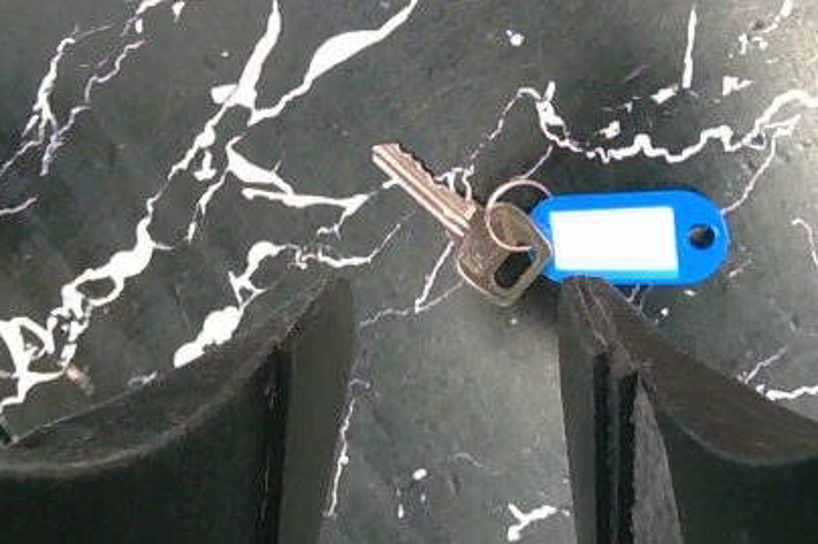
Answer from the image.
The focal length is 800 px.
If the silver key @ x=480, y=257 is handed over to where the bright blue tag @ x=665, y=237 sits, which way does it travel in the image, right or left?
Answer:
right
If the arm on the image's right takes whichever of the two is further right, which does it take, the silver key @ x=480, y=257 or the bright blue tag @ x=665, y=237?
Answer:
the bright blue tag
